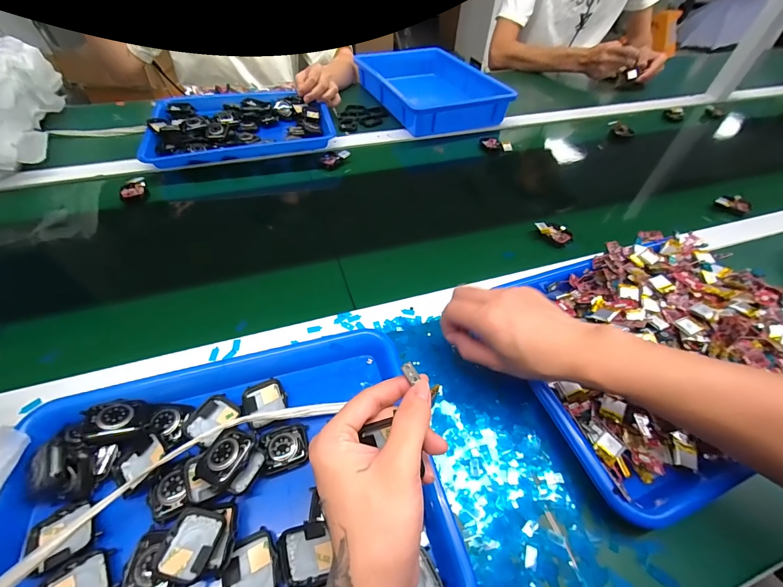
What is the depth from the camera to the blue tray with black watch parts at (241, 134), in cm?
66.0
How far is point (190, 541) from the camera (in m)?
0.242
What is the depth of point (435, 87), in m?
0.767
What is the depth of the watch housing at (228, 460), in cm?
27.9
